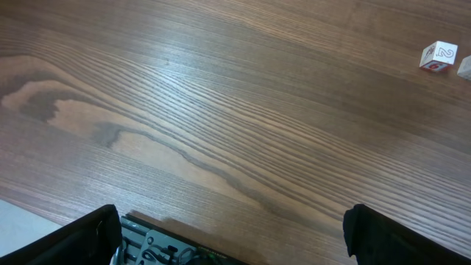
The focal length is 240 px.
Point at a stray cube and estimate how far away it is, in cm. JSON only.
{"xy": [438, 54], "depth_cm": 34.5}
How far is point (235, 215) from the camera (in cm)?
36.8
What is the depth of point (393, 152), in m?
0.36
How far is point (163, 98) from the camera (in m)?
0.39
